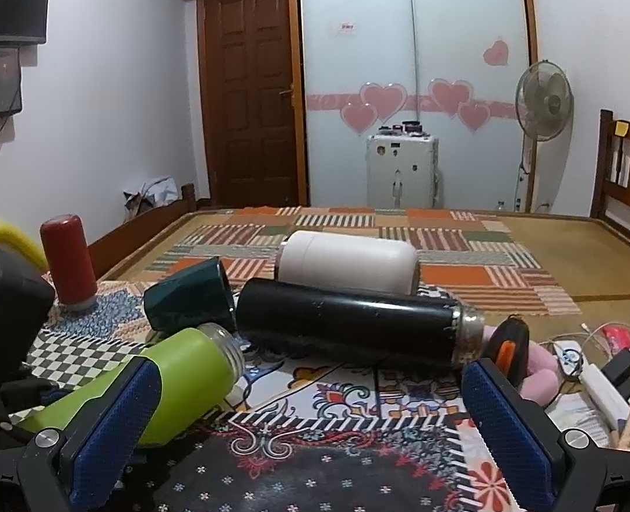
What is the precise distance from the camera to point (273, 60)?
2.556 metres

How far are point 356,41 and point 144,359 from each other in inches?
90.19

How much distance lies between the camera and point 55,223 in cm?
35.9

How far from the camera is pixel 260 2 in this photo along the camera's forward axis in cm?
237.1

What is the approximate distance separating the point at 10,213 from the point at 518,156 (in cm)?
278.2

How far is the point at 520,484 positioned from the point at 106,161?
7.113 ft

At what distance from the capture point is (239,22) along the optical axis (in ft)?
8.052

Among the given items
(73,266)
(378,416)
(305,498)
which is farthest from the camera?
(73,266)

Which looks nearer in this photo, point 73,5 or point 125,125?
point 73,5

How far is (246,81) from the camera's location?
264.5 centimetres

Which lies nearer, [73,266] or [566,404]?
[73,266]

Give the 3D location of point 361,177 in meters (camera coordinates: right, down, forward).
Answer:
(0.297, -0.497, 2.251)

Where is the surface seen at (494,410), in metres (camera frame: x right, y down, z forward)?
(0.052, 0.044, 0.087)

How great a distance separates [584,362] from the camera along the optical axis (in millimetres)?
490

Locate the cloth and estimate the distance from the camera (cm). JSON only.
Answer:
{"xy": [307, 511], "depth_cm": 17.1}

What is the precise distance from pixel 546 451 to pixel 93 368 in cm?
36.9

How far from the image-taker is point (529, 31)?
1.674 m

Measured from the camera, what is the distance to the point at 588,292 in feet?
2.426
